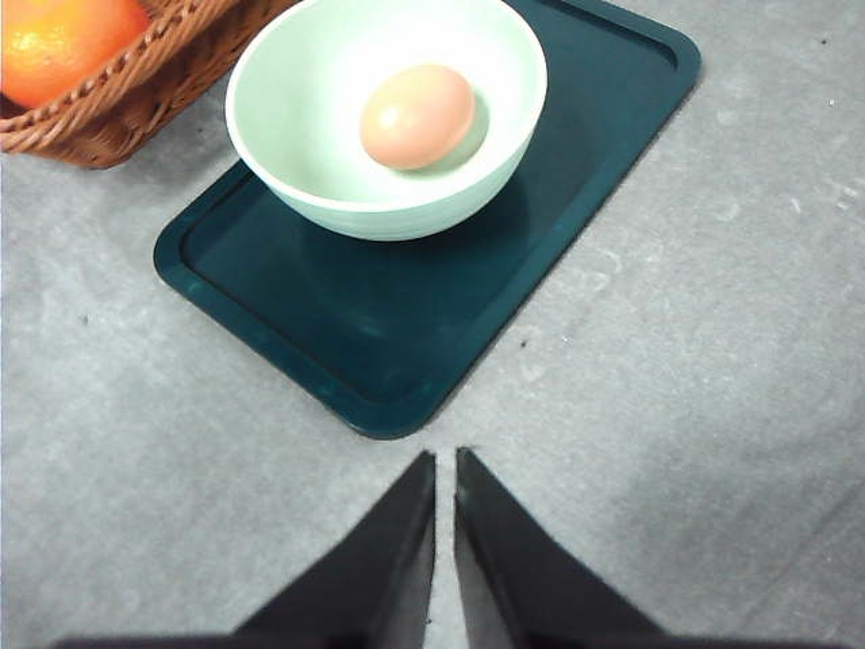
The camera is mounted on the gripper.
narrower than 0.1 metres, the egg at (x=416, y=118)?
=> Yes.
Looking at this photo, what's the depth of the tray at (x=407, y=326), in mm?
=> Around 272 millimetres.
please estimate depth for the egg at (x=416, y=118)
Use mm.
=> Around 273 millimetres.
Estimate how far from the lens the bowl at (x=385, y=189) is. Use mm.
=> Around 299 millimetres.
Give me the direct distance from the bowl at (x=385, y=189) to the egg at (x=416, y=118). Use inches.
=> Around 1.6 inches.
